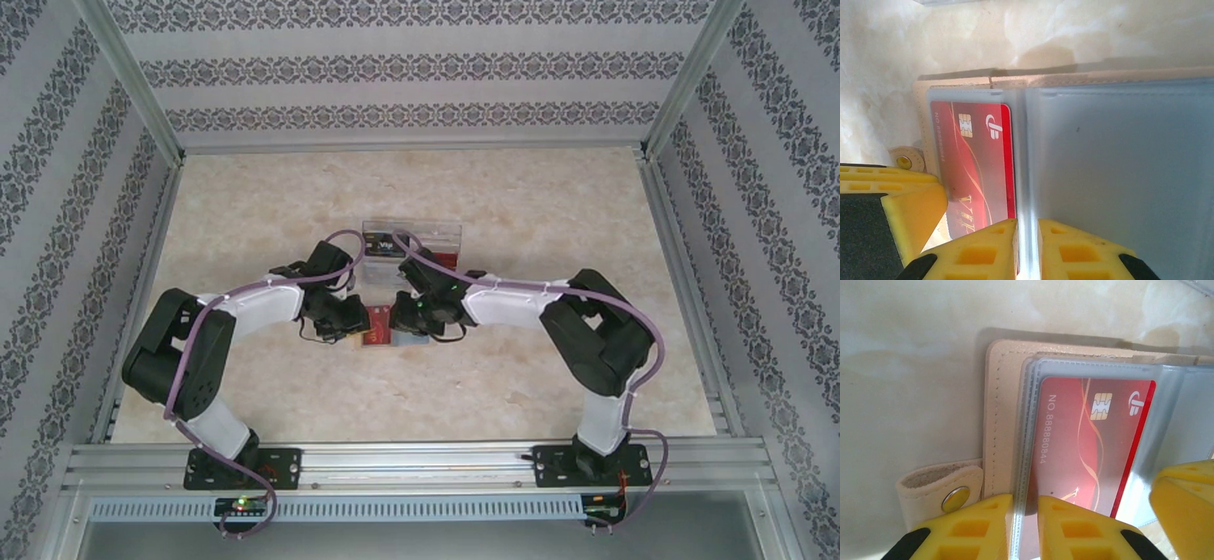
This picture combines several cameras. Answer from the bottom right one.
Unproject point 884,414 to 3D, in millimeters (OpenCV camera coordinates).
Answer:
(-41, -2, 67)

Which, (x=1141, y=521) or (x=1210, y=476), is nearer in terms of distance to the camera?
(x=1210, y=476)

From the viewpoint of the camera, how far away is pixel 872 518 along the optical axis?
0.255 ft

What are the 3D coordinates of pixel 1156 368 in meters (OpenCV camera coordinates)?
(0.060, -0.024, 0.102)

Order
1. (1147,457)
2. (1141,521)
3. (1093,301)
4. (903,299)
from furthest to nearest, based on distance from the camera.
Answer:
(1141,521) > (1147,457) > (1093,301) > (903,299)

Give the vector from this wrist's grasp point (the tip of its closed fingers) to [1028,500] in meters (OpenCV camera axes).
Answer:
(0.002, 0.000, 0.006)

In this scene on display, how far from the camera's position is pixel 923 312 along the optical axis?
6.2 cm

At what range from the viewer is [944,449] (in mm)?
79

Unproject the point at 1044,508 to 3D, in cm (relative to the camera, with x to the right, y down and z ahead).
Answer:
(0.7, 2.9, 7.8)

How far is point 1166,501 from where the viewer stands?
0.330ft

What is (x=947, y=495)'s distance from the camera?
0.082 meters

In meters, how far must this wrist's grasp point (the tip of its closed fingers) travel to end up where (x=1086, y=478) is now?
0.033

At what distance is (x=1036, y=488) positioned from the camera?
0.321ft

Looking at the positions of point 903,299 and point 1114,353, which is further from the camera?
point 1114,353

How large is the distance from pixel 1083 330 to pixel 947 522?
80 millimetres

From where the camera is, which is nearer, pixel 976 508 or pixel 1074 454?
pixel 976 508

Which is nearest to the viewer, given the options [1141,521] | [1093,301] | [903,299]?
[903,299]

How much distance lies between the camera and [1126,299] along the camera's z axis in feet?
0.288

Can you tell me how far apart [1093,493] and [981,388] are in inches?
3.04

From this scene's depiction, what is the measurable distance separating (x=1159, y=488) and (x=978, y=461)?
0.083 meters

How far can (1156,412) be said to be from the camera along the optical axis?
11.2 cm

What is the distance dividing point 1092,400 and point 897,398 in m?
0.070

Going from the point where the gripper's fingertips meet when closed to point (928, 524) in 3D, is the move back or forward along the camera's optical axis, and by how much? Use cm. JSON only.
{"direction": "back", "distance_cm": 2.8}

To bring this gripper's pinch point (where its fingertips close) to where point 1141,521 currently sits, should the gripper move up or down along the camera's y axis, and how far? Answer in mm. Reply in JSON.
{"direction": "down", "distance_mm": 28}

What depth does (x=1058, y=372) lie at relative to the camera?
0.083 metres

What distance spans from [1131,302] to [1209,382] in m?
0.070
